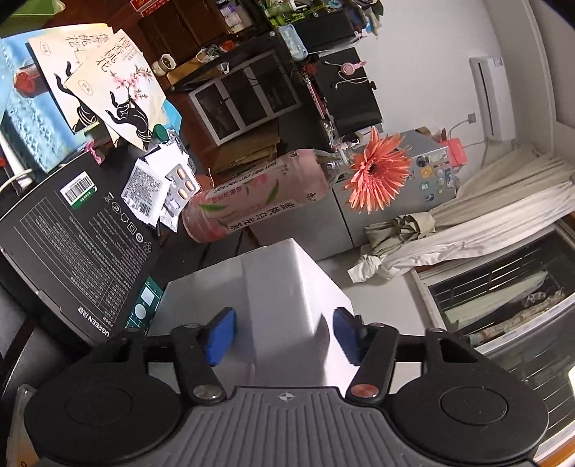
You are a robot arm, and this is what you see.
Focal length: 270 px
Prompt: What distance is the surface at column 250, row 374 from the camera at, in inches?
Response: 5.0 in

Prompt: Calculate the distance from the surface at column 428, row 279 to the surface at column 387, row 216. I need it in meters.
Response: 0.497 m

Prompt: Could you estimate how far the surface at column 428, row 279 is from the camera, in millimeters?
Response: 1566 mm

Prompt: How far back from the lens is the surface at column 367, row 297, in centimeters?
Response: 152.3 cm

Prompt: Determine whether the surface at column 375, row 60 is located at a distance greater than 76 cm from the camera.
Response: yes

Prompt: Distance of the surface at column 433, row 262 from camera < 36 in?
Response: no

